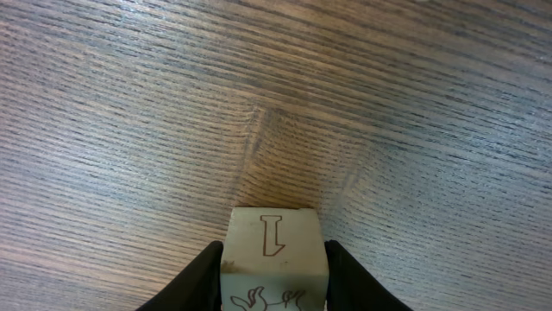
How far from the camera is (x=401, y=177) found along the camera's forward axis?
10.0cm

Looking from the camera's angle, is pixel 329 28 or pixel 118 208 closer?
pixel 329 28

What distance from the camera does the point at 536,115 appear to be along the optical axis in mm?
90

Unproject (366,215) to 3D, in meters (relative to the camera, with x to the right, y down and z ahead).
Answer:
(0.034, 0.023, 0.107)

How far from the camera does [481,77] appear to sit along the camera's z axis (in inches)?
3.35

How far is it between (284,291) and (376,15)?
0.08 metres

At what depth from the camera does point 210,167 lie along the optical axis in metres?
0.10

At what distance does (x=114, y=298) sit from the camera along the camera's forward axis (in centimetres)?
12.8

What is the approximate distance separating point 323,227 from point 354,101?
0.05 meters

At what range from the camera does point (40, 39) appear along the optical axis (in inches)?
3.23

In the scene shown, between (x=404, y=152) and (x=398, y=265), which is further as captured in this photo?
(x=398, y=265)

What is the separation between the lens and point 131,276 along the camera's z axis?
12.2 centimetres

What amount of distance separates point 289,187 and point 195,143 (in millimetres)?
36

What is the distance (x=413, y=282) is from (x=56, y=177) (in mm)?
149

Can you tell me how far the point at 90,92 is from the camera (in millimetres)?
88

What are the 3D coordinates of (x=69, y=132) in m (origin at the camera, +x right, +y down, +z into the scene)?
(-0.071, -0.008, 0.094)

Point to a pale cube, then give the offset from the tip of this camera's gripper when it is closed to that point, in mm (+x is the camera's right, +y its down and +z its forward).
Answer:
(275, 250), offset (0, -6, -12)
